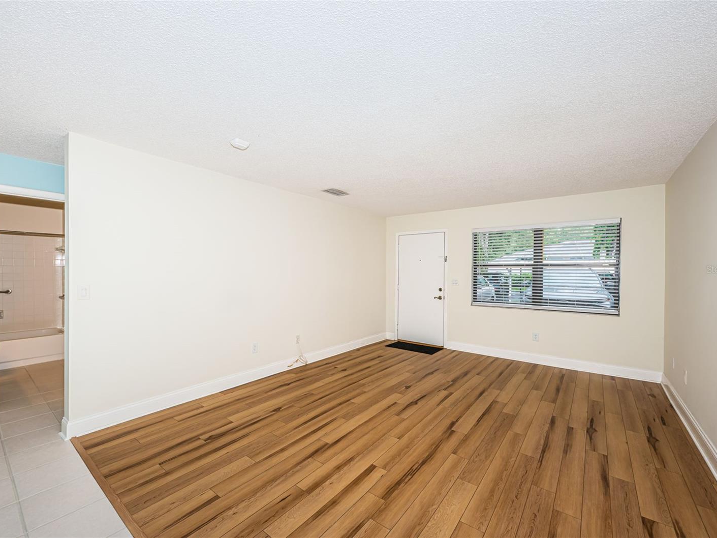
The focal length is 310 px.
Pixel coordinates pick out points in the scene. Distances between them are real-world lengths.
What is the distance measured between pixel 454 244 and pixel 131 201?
182 inches

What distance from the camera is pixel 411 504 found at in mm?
1810

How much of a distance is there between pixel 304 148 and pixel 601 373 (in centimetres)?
473

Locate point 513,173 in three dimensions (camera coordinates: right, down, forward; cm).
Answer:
(169, -105, 350)

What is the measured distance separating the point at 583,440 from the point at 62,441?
13.7 feet

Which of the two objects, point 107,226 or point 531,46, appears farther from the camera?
point 107,226

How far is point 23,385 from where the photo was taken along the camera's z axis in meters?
3.55

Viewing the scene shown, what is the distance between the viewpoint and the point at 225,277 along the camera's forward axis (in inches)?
139

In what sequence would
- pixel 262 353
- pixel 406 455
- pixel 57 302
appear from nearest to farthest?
pixel 406 455 < pixel 262 353 < pixel 57 302

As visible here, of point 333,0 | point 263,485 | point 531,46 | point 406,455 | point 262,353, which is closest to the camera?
point 333,0

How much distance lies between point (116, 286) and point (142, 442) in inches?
52.7

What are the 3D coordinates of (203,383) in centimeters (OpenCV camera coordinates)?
(-169, 124, 329)

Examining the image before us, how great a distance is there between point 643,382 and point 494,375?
1.76 m

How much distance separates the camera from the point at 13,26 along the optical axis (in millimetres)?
1326

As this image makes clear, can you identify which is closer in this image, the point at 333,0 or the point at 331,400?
the point at 333,0

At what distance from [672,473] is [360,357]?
3.43 meters

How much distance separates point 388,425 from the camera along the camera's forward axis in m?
2.74

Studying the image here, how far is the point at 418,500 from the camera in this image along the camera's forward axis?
184cm

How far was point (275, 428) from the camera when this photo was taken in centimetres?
263

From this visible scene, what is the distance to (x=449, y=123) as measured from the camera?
92.0 inches

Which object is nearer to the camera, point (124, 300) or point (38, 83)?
point (38, 83)

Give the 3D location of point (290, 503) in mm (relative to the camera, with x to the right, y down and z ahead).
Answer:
(-395, 1354, 1783)

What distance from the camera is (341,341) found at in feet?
17.1
